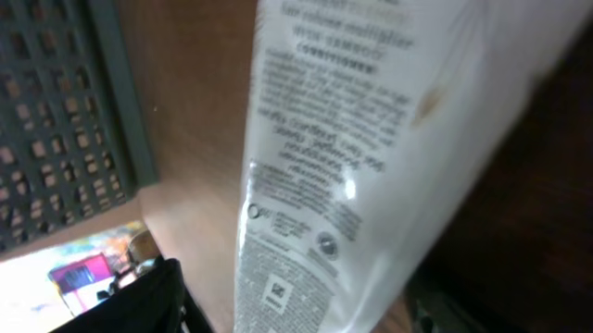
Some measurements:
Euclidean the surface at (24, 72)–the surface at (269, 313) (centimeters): 39
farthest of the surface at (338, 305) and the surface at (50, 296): surface at (50, 296)
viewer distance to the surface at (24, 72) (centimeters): 32
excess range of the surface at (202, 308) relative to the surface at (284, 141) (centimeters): 38
